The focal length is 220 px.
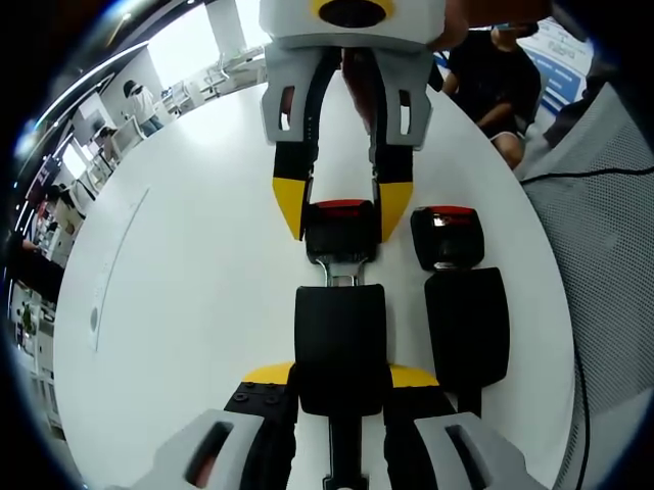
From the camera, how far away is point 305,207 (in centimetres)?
14.2

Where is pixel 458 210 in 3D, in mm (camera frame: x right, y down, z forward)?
(86, -37, 136)

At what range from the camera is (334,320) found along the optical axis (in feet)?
0.350

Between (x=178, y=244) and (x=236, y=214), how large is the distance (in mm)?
75

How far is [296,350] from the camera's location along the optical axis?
10.1 cm

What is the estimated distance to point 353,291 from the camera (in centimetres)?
11.5

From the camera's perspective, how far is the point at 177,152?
29.2 cm

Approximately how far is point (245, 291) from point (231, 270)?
0.99 inches

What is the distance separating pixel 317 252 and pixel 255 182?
0.123 m

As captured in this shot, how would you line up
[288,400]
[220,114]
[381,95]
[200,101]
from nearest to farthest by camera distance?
[288,400]
[381,95]
[220,114]
[200,101]

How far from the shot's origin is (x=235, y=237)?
17.8 cm

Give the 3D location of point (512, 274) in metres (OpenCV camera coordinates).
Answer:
(0.148, 0.010, 0.141)

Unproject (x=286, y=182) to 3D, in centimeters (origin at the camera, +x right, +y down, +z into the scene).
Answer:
(-3.2, -4.9, 12.5)

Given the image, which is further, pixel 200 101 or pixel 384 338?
pixel 200 101

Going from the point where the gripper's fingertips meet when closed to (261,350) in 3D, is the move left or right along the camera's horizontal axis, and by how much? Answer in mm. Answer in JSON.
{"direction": "left", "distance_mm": 56}

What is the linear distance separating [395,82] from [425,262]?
0.117 meters

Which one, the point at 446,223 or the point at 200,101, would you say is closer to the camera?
the point at 446,223

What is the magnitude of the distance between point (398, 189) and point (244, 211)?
142 mm

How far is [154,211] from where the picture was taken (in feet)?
0.708

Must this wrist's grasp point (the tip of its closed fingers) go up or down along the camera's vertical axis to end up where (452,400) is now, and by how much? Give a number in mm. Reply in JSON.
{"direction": "down", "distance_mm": 32}

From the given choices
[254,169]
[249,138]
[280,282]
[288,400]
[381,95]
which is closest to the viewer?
[288,400]

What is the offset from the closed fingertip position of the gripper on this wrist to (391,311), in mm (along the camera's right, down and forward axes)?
(32, -25, 24)

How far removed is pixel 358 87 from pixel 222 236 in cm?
16.9

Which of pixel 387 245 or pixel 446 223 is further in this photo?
pixel 387 245

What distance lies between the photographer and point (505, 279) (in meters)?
0.141

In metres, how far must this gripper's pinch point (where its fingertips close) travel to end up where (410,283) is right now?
0.072

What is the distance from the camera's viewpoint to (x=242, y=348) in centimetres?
13.5
